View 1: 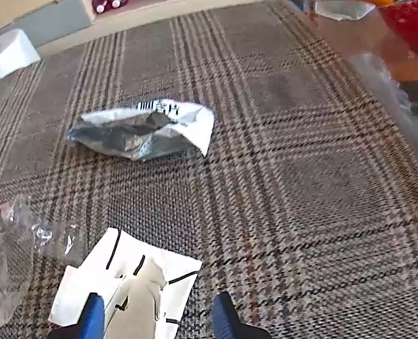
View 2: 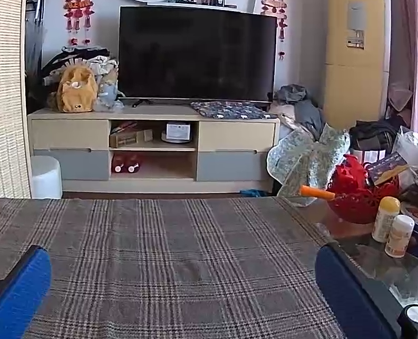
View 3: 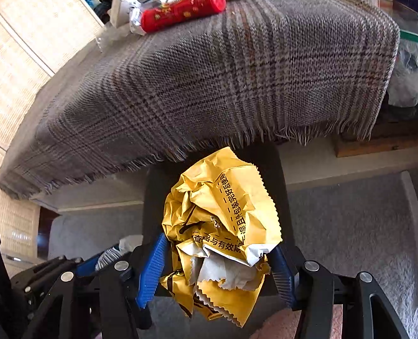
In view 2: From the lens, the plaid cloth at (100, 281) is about 0.498 metres away.
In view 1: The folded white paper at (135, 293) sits 0.149 metres from the camera.
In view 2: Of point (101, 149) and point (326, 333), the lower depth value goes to point (326, 333).
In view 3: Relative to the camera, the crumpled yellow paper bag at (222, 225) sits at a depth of 0.095 metres.
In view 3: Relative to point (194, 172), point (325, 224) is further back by 0.233 metres.
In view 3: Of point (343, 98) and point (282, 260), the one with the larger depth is point (343, 98).
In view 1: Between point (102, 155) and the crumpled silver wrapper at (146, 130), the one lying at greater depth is point (102, 155).
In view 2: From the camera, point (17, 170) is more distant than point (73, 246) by 0.623 metres.
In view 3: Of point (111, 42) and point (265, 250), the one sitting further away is point (111, 42).
